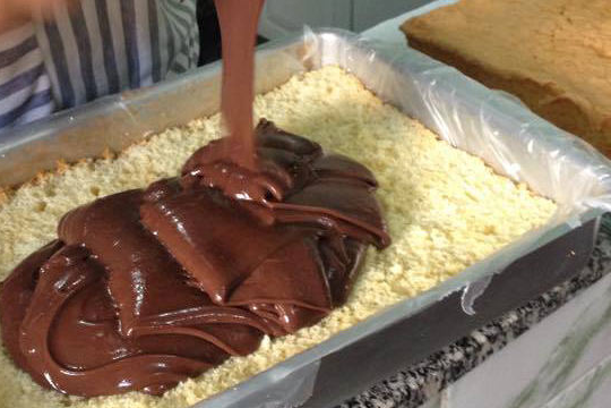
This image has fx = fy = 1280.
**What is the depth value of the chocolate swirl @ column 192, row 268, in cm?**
Looks like 69 cm.

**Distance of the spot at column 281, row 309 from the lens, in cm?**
68 cm or so.

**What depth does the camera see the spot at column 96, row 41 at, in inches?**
That's 35 in.

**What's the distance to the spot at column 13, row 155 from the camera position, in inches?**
Roughly 32 in.

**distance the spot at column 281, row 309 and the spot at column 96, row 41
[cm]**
I get 30 cm.

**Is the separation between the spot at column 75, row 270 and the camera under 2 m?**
Yep.

